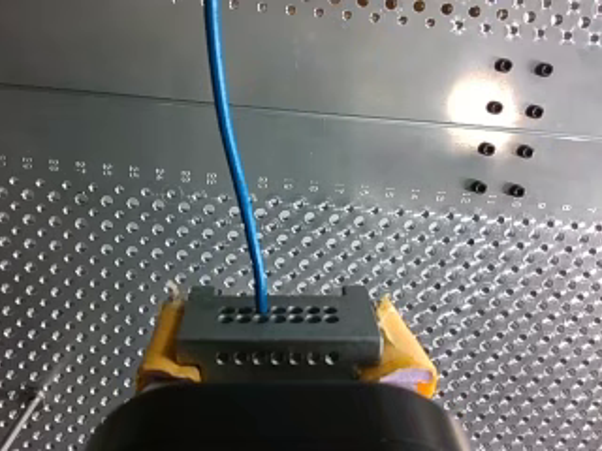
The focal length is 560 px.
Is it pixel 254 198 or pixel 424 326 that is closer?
pixel 254 198

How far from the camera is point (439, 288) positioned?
47.5 centimetres

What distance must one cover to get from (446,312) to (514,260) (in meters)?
0.069

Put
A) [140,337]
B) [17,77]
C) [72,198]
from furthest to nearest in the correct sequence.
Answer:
1. [140,337]
2. [72,198]
3. [17,77]

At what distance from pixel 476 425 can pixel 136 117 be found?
1.289ft

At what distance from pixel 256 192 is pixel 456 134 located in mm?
157

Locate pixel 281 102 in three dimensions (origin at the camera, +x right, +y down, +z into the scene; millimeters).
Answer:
(-15, -91, 423)

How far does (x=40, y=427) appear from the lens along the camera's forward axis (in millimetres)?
487

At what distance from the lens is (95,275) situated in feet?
1.480

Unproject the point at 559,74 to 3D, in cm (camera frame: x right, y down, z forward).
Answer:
(18.8, -11.0, 43.0)

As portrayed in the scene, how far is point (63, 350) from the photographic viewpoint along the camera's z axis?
0.468 m

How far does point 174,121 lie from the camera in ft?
1.383

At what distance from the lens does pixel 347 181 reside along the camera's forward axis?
1.453 ft

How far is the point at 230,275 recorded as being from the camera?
45.8cm

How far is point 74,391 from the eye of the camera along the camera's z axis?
0.480 meters

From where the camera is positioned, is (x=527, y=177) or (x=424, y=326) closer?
(x=527, y=177)

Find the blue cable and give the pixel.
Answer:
[230, 141]

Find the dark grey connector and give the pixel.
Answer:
(277, 327)

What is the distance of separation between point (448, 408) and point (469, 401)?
0.019m
